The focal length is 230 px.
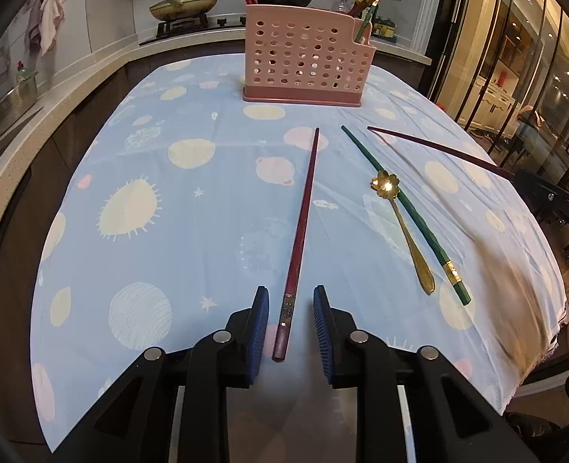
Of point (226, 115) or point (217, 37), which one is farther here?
point (217, 37)

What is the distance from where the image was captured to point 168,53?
563mm

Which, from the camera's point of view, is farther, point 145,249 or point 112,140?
point 112,140

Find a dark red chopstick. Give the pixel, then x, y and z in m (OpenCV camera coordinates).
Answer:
(301,220), at (0.013, -0.008, 0.176)

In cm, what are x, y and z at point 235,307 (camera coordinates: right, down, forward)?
(-3.0, 4.6, 13.4)

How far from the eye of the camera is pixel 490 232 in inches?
7.46

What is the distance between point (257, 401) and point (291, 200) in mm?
146

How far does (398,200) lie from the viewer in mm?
199

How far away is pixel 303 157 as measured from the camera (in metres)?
0.221

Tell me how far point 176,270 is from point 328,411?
130 mm

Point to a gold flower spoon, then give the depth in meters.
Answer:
(404, 228), 0.181 meters

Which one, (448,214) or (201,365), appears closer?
(201,365)

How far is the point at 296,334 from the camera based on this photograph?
5.02 inches

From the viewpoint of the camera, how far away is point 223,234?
16.4 cm

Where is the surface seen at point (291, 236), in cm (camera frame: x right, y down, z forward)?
(0.5, 0.3, 16.8)

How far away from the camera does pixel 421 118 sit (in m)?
0.335

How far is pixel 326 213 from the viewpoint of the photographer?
182 millimetres

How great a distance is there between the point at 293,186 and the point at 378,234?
3.20 inches

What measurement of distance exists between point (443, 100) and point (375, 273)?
6.208ft
